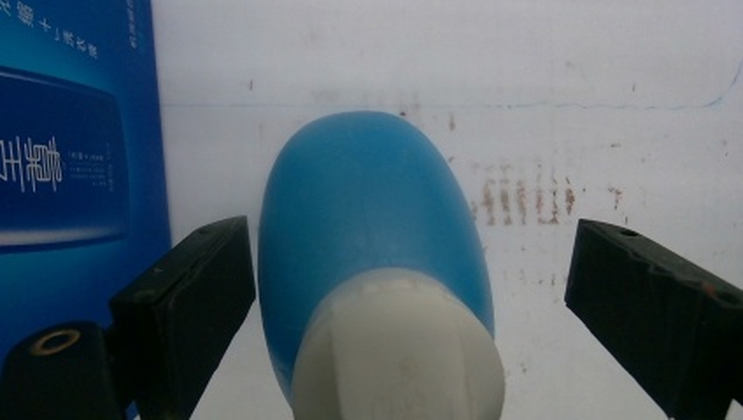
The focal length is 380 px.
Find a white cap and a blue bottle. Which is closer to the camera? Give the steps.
White cap: at (398, 349), depth ≈ 5.3 cm
Blue bottle: at (368, 228), depth ≈ 7.5 cm
Depths: 5.3 < 7.5
Closer: white cap
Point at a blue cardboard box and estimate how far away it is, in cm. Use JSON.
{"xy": [74, 158], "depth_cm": 15.0}
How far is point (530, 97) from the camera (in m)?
0.244
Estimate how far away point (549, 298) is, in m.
0.259
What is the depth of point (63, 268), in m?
0.143
